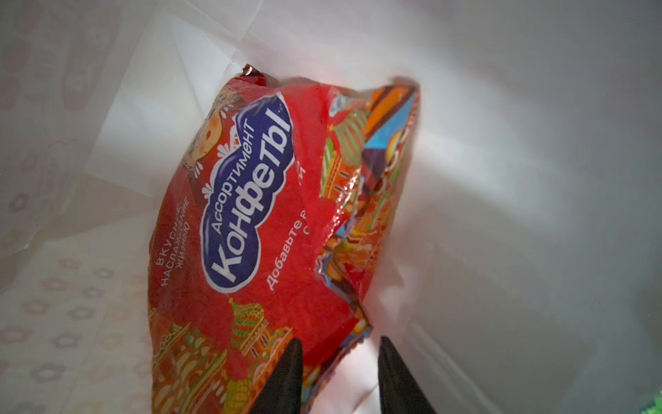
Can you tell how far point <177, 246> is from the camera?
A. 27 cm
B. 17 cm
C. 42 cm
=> B. 17 cm
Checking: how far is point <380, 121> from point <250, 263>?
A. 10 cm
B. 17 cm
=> A. 10 cm
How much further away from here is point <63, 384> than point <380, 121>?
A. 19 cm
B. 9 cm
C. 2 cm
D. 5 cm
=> D. 5 cm
